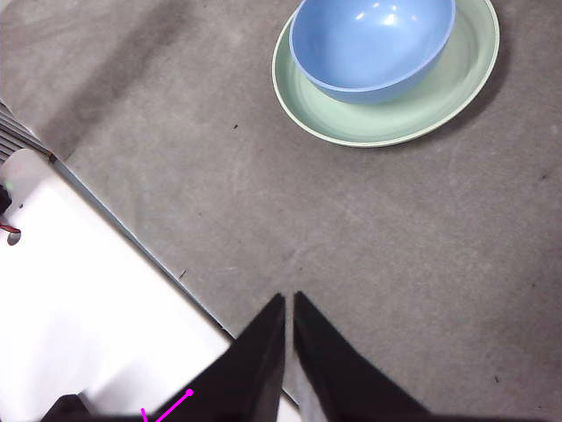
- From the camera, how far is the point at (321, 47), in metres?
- Approx. 0.38 meters
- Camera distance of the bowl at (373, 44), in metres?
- Approx. 0.38 meters
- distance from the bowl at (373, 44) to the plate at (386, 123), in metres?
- Approx. 0.09 meters
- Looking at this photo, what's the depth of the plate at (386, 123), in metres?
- Approx. 0.36 meters
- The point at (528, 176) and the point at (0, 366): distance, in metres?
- Approx. 0.51 meters
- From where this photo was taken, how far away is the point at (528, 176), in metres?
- Approx. 0.31 meters
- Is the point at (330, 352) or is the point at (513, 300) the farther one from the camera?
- The point at (513, 300)
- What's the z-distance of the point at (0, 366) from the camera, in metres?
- Approx. 0.40 meters
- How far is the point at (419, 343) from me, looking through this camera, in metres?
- Approx. 0.29 meters
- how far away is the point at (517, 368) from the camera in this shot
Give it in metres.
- Approx. 0.27 meters
